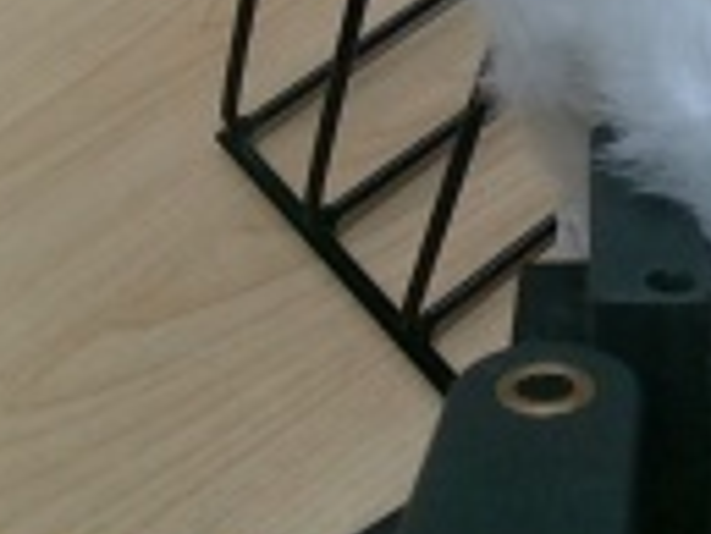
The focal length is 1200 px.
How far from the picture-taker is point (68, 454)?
235 millimetres

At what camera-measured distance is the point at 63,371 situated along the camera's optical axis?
0.24 meters

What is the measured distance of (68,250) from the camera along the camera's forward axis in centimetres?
25.6

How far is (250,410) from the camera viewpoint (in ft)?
0.76

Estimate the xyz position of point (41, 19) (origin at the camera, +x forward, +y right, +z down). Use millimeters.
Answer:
(289, -70, -57)

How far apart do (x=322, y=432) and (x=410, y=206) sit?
0.05 m

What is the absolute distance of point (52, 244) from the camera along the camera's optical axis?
25.8 cm

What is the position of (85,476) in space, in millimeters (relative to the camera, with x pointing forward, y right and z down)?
(232, -46, 36)

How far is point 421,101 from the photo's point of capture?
0.836ft

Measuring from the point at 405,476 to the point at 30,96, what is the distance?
0.405 ft

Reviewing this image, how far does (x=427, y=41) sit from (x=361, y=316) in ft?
0.22

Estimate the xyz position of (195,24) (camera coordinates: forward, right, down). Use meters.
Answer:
(0.279, -0.035, -0.055)

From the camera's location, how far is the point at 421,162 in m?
0.25

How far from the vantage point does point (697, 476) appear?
0.252 ft

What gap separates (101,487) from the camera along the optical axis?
23.0cm
